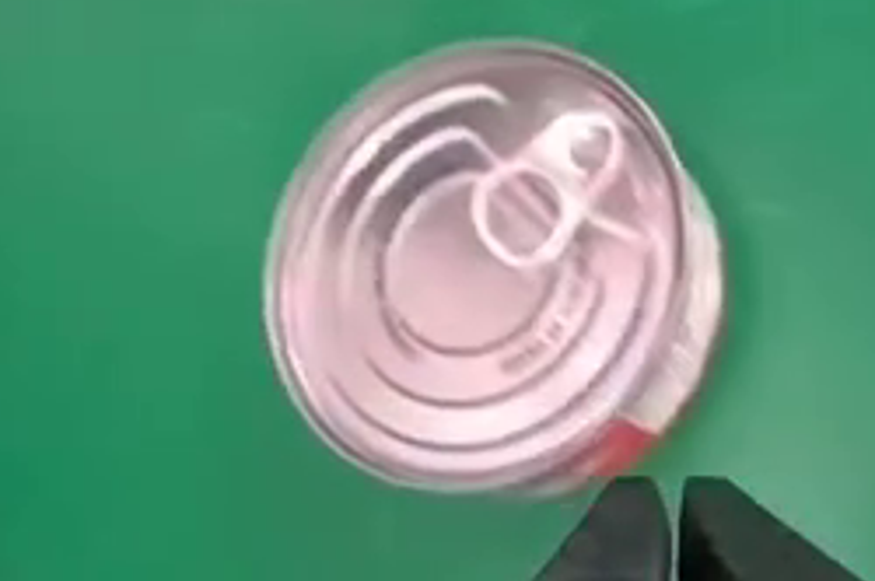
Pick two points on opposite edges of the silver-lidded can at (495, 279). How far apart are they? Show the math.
Real size ≈ 8.4 cm
Opposite edges: (495, 43), (495, 488)
Size in pixels = 488 − 43 = 445 px
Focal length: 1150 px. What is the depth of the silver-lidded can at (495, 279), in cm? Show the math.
Depth = focal length × real size / size in pixels = 1150 × 8.4 / 445 = 21.7 cm
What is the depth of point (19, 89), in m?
0.307
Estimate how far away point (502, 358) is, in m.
0.204
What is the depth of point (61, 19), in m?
0.306
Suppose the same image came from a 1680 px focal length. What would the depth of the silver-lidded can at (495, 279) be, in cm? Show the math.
Depth = focal length × real size / size in pixels = 1680 × 8.4 / 445 = 31.7 cm
